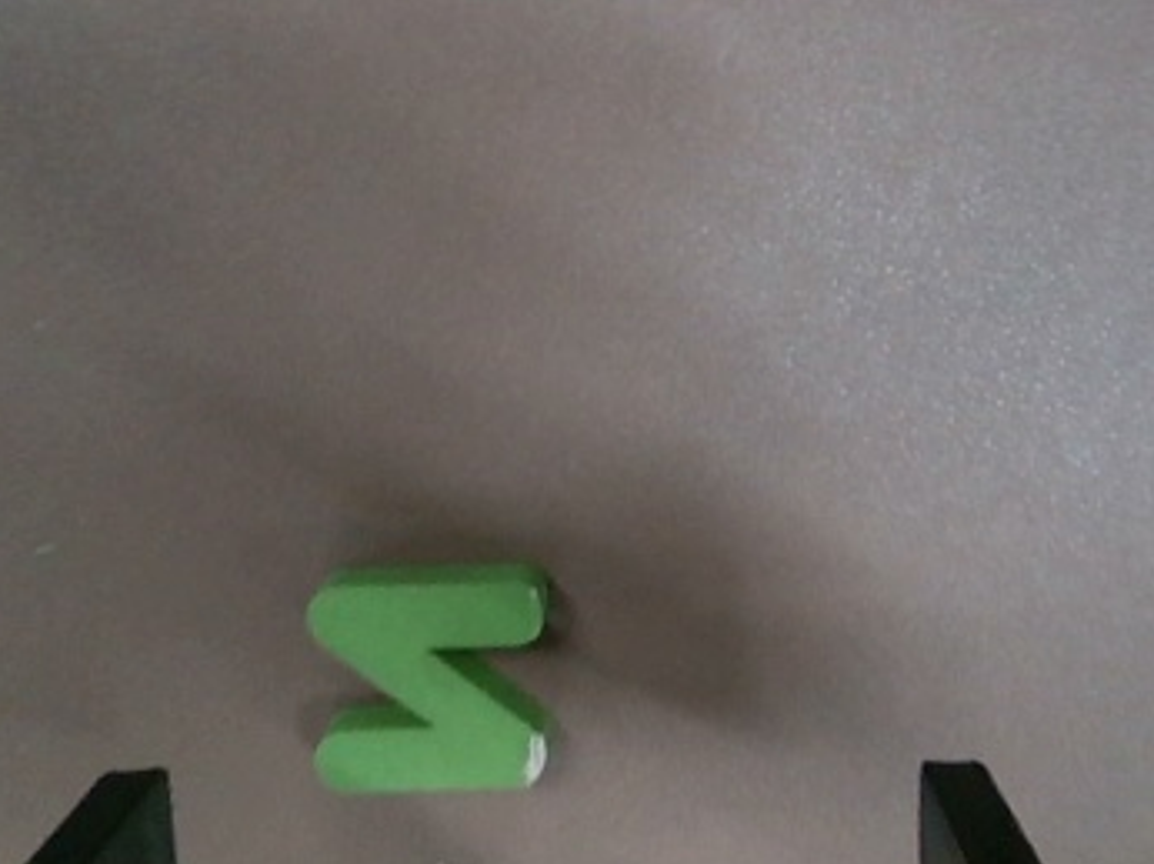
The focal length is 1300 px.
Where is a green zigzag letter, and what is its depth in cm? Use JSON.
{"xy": [458, 725], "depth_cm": 17.4}
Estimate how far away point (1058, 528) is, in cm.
18.3
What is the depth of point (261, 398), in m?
0.176
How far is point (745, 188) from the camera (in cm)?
17.5
